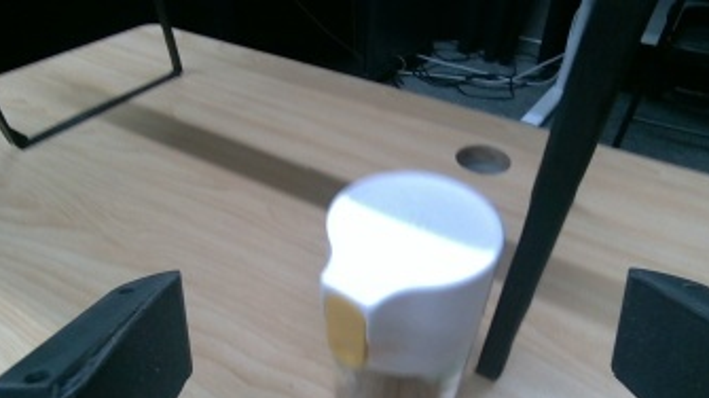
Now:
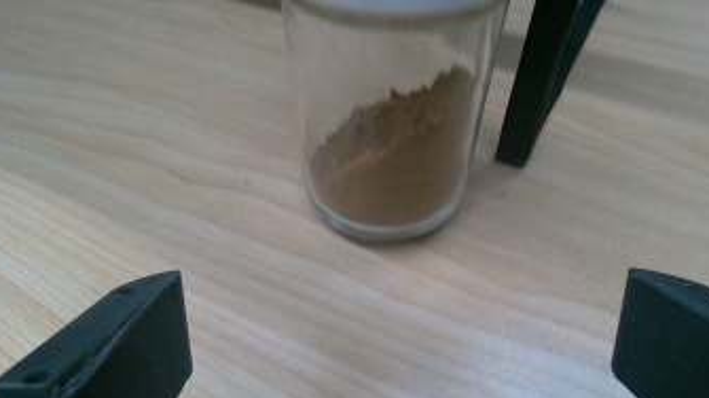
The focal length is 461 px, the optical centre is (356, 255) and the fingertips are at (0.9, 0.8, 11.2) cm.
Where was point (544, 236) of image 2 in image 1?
out of view
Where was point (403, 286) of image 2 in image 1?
out of view
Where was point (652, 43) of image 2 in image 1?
[607, 250]
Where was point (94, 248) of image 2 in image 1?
out of view
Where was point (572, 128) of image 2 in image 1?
[536, 340]
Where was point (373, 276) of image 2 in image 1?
out of view
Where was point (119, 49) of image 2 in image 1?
[190, 242]
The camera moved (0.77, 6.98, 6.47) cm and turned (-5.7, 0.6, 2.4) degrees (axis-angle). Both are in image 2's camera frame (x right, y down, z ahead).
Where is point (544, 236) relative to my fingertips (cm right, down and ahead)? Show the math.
In image 1: out of view, so can't triangulate
Estimated depth ≈ 15.3 cm
Right of the camera = (x - centre x) × depth / focal length = (544 - 356) × 15.3 / 461 = 6.2 cm
Down from the camera = (y - centre y) × depth / focal length = (236 - 255) × 15.3 / 461 = -0.6 cm
Offset = (right, down, depth) - fingertips = (6.2, -0.6, 15.3) - (0.9, 0.8, 11.2) = (5.3, -1.4, 4.1) cm
Between the fingers? no
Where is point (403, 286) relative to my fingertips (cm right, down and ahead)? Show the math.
In image 1: out of view, so can't triangulate
Estimated depth ≈ 14.0 cm
Right of the camera = (x - centre x) × depth / focal length = (403 - 356) × 14.0 / 461 = 1.4 cm
Down from the camera = (y - centre y) × depth / focal length = (286 - 255) × 14.0 / 461 = 0.9 cm
Offset = (right, down, depth) - fingertips = (1.4, 0.9, 14.0) - (0.9, 0.8, 11.2) = (0.5, 0.1, 2.8) cm
Between the fingers? no
